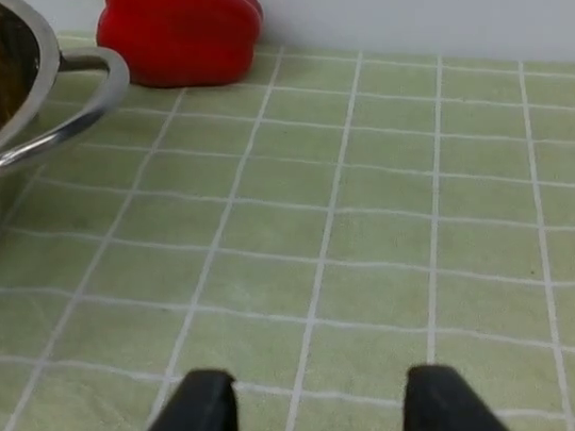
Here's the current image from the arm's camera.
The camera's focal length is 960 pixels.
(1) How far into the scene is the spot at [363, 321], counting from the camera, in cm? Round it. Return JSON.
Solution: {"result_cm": 35}
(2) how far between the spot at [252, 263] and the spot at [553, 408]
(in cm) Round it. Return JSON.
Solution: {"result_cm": 13}
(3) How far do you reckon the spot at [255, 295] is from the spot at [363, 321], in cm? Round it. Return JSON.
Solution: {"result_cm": 4}
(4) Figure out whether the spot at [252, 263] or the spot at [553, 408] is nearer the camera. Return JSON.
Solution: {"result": "spot at [553, 408]"}
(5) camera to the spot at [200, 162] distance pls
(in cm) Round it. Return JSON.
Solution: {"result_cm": 44}
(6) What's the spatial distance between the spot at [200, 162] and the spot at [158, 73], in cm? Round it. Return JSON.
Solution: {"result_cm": 8}
